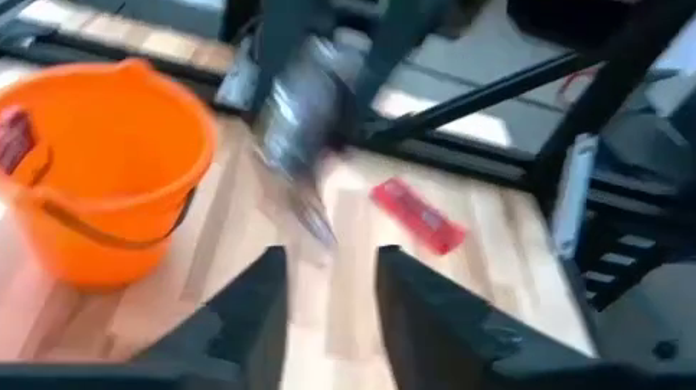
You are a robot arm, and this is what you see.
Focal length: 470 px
Q1. Right or left: which way to slide the gripper toward the orange bucket @ (92, 137)?
A1. Going by the photo, left.

Q2. Along the direction of approach, how far does the orange bucket @ (92, 137) lie ahead of the tips? Give it in cm. Round it.
A2. 31 centimeters in the pointing direction.

